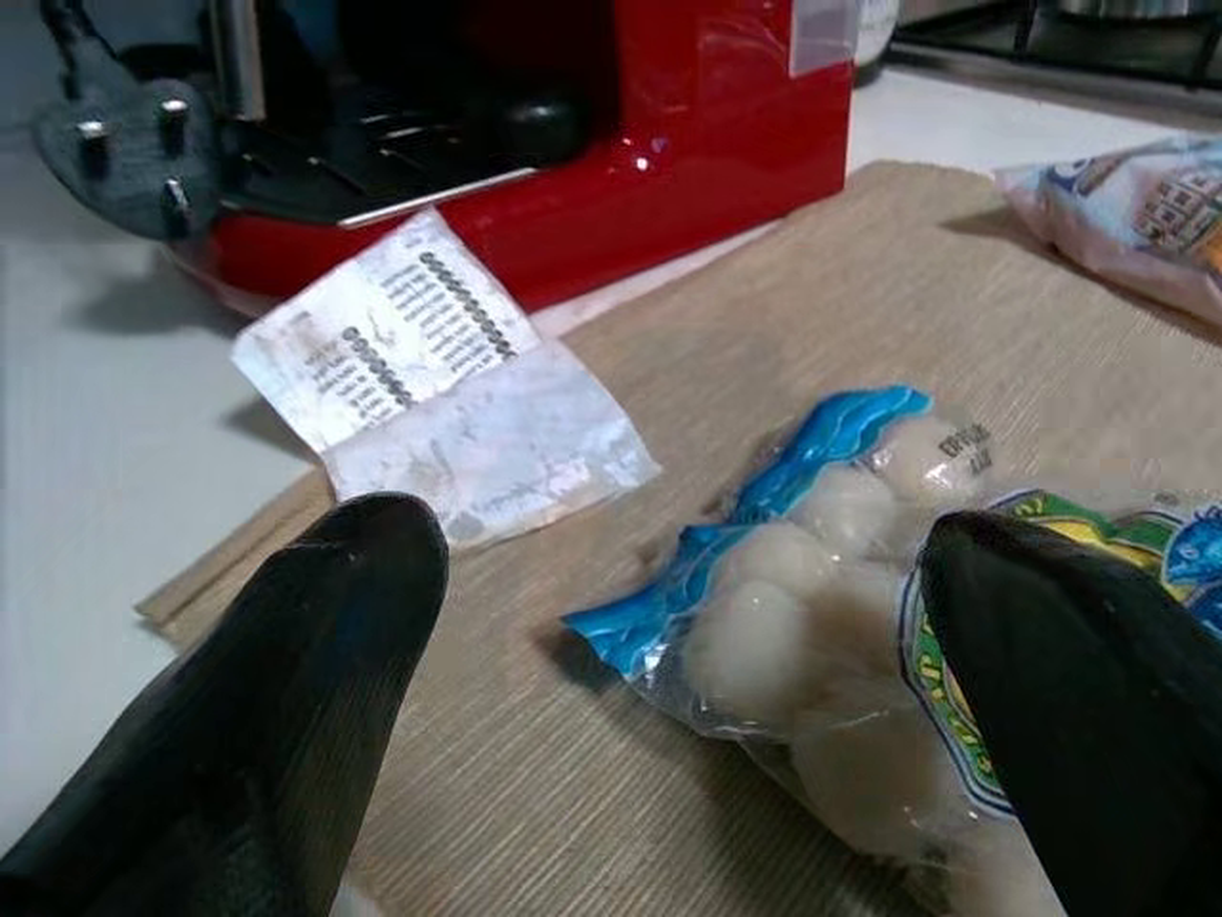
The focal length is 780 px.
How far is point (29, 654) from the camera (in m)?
0.171
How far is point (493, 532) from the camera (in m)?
0.183
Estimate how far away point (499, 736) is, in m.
0.143
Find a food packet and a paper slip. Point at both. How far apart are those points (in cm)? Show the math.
Food packet: at (1131, 214), depth ≈ 24.6 cm
Paper slip: at (409, 316), depth ≈ 22.3 cm
Difference in the image plane ≈ 22.8 cm
Depth difference = 24.6 - 22.3 = 2.3 cm
Total distance = sqrt(difference in the image plane^2 + depth difference^2) = sqrt(22.8^2 + 2.3^2) = 22.9 cm
